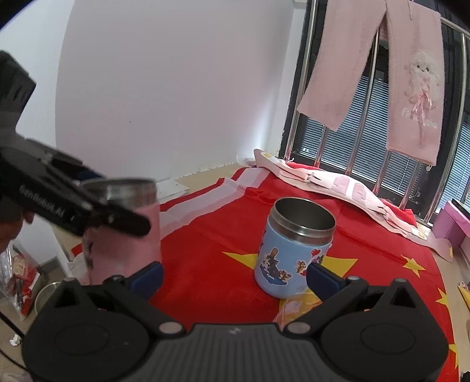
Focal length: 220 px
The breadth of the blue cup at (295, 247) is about 8 cm.
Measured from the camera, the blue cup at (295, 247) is 23 cm away.
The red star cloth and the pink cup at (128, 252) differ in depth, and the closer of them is the pink cup.
